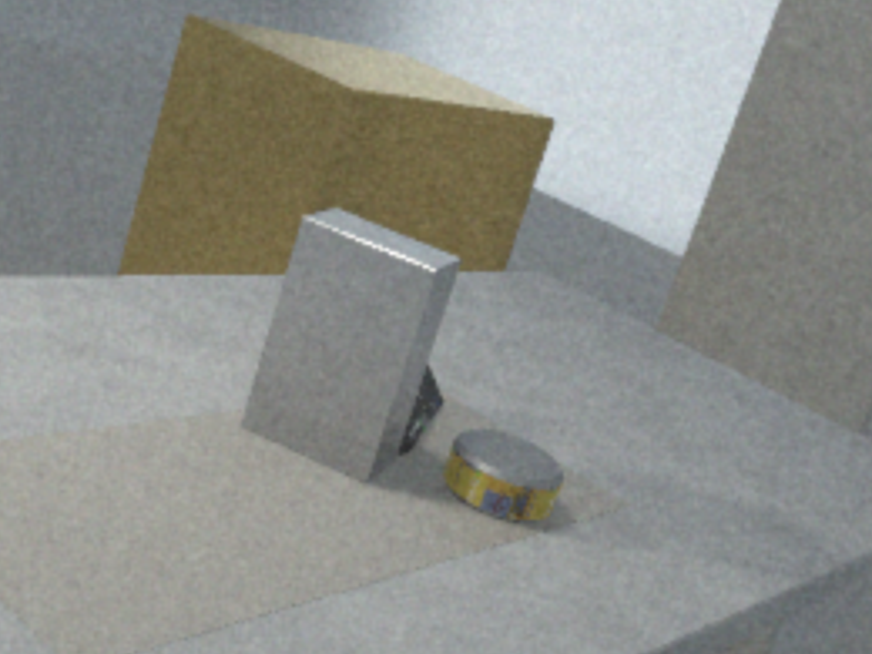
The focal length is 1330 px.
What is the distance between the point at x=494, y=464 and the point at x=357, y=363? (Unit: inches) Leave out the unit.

4.9

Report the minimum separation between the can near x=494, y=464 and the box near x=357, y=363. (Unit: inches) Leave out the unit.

1.4

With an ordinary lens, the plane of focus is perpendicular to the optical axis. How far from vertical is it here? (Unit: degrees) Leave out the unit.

17

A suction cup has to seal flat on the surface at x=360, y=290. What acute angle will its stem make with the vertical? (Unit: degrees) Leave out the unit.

90

